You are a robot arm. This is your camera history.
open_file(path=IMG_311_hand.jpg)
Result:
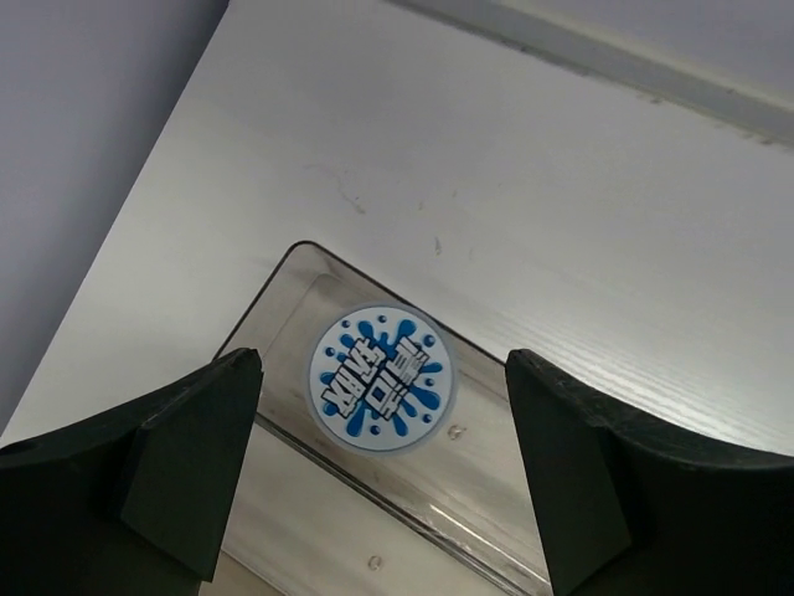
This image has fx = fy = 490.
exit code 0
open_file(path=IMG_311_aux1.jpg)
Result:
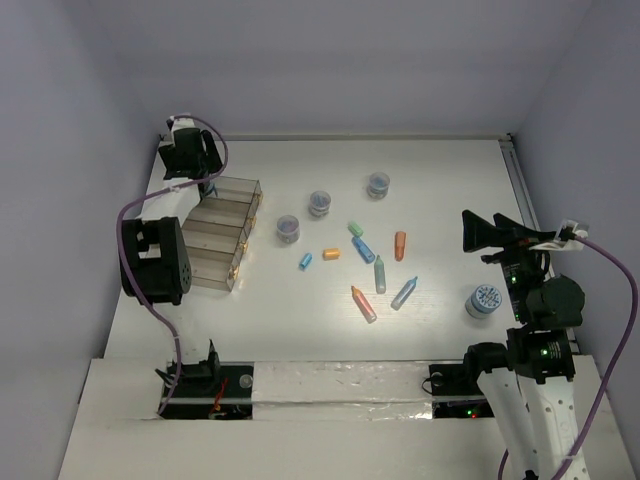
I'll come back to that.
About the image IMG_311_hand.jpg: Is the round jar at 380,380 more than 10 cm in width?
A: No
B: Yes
A
